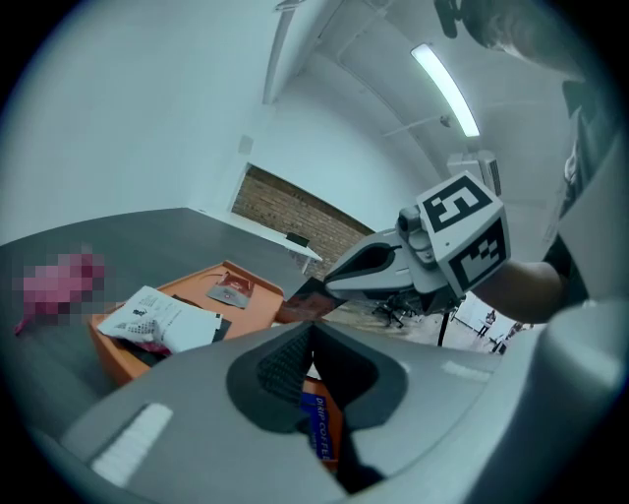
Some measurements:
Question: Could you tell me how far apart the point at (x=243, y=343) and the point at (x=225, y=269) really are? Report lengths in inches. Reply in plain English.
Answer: Roughly 8.9 inches.

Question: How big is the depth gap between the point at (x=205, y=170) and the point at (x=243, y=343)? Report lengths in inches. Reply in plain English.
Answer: It's 31.7 inches deeper.

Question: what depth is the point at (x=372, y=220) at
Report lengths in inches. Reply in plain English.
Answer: Estimated at 87.1 inches.

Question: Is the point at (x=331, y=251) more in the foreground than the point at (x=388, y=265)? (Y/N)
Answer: N

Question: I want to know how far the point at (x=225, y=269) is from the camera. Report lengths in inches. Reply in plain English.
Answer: Its depth is about 10.0 inches.

